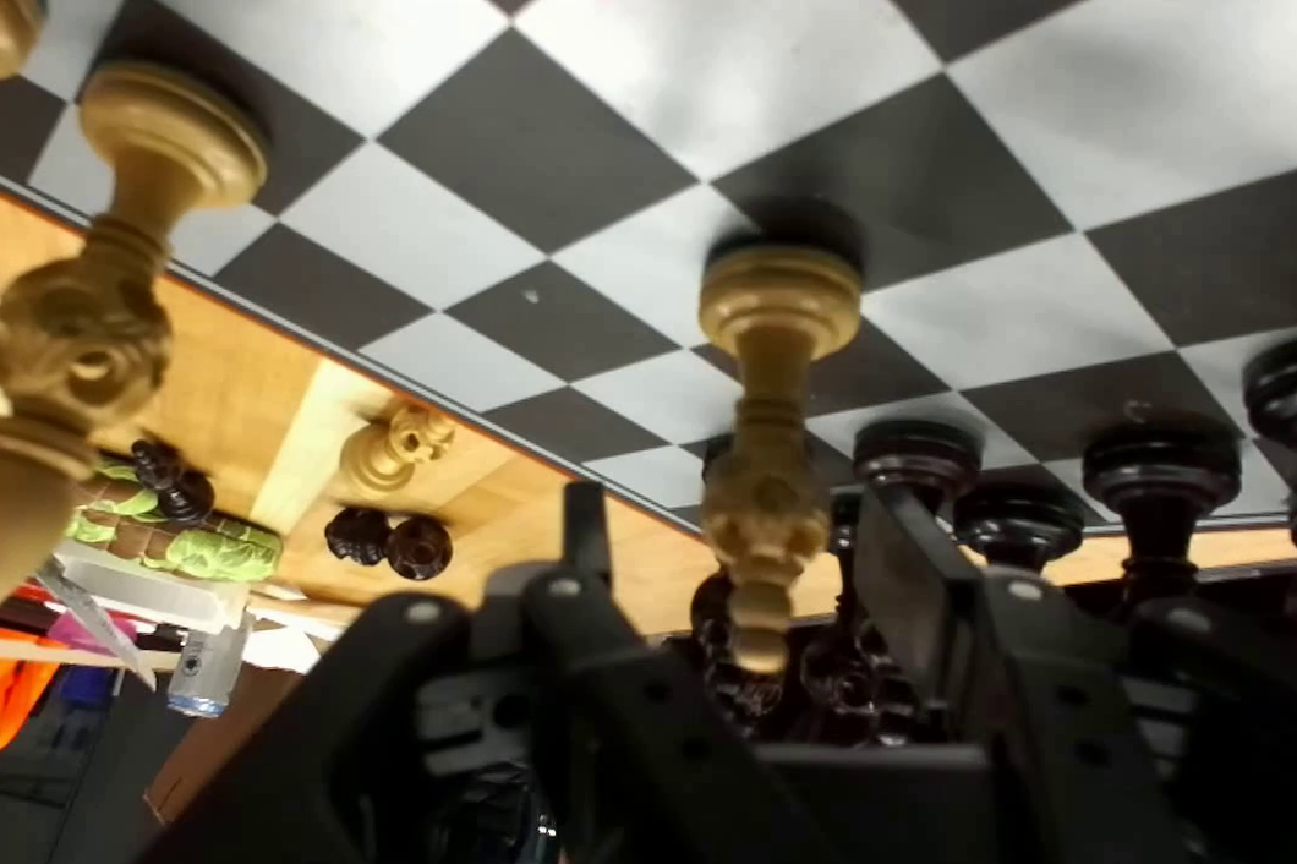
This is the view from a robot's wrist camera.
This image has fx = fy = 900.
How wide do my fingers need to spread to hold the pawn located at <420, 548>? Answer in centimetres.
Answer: 3.2
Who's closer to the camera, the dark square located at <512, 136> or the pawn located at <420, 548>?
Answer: dark square
